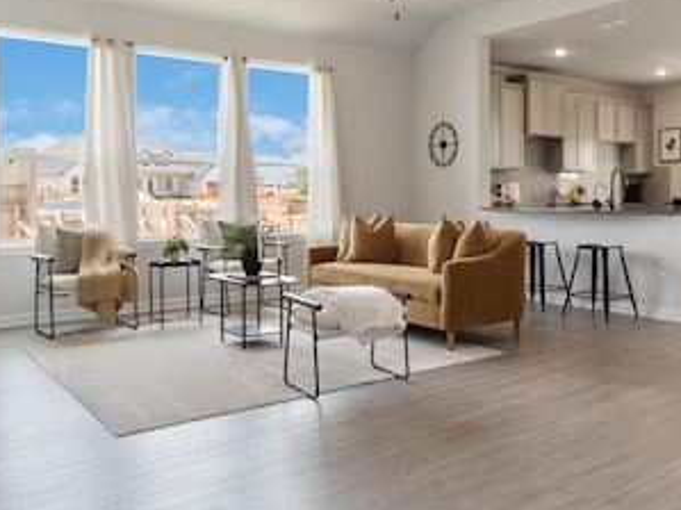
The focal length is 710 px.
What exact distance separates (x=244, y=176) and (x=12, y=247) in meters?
2.16

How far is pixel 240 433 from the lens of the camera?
11.6 feet

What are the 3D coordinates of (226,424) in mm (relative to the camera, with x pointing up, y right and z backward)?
(-816, -518, -3674)

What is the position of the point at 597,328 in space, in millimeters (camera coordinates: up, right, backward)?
(-617, 2126, -5597)

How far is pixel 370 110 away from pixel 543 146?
2.98 m

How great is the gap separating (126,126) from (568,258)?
4.42 meters

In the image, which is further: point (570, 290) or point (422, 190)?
point (422, 190)

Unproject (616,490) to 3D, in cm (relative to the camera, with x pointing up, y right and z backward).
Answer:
(-88, 102, -253)

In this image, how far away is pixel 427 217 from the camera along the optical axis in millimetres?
8673

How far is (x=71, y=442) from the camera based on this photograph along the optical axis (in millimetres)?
3560

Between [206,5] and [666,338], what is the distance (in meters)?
5.30

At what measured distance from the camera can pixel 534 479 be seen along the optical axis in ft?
8.88

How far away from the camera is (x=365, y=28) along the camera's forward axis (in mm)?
7979

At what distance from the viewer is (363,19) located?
306 inches

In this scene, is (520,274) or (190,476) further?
(520,274)

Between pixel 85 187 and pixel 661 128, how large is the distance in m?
8.32

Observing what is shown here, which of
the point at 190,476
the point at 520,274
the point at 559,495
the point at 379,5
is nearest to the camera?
the point at 559,495

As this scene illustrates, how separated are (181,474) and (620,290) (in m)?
4.73

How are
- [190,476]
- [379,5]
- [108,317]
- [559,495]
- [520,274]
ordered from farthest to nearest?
[379,5], [108,317], [520,274], [190,476], [559,495]

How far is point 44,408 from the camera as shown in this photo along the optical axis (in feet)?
13.6

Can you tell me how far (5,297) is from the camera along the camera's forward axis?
22.4ft

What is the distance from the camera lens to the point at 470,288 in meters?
5.12

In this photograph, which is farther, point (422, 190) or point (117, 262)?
point (422, 190)
